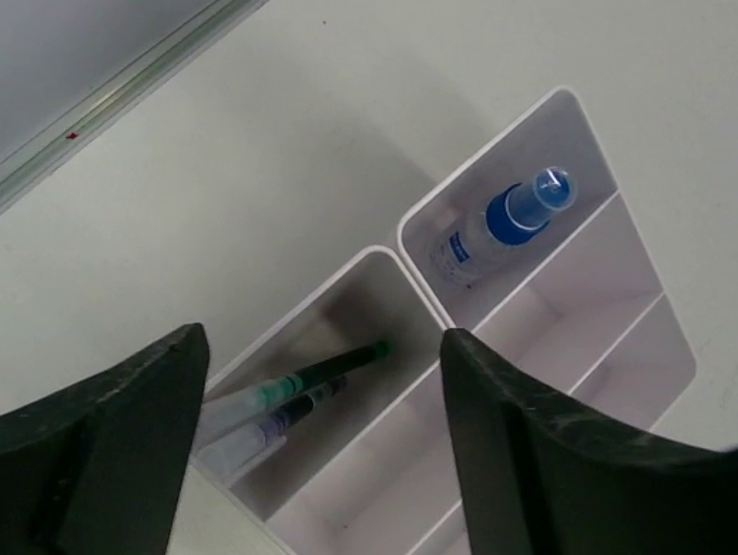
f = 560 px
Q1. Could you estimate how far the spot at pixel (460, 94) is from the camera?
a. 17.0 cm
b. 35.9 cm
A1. b

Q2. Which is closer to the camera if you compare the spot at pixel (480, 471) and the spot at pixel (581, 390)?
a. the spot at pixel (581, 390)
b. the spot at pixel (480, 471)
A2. b

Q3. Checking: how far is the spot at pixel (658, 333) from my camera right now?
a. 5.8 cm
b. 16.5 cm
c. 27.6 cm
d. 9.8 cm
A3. c

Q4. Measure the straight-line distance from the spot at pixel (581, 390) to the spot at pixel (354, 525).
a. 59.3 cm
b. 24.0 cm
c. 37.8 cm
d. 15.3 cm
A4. d

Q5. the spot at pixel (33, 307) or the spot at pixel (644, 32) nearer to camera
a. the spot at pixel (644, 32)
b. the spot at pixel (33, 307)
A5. b

